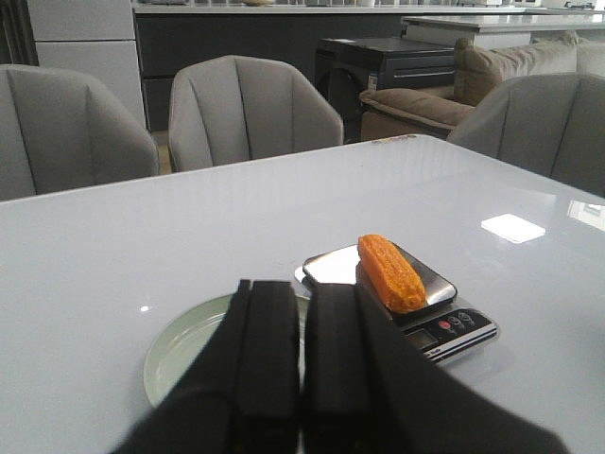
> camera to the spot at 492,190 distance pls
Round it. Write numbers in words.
eighty-seven centimetres
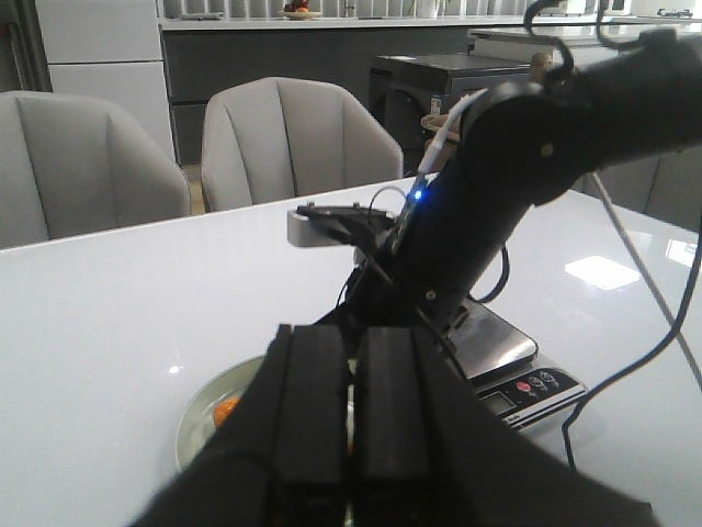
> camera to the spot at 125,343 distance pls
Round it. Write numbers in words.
fifty-eight centimetres
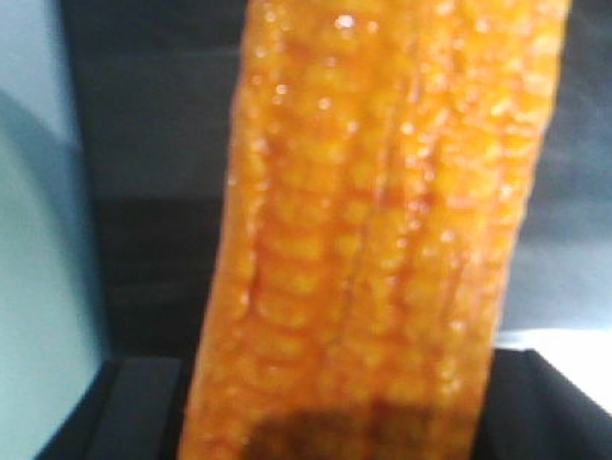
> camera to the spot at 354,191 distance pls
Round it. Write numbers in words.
nine centimetres
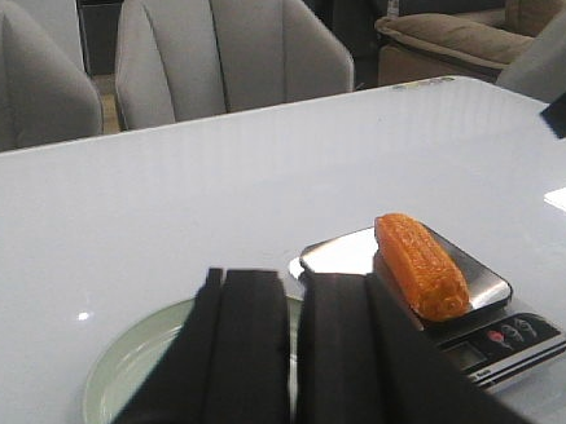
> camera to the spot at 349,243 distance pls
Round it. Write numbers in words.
fifty-eight centimetres
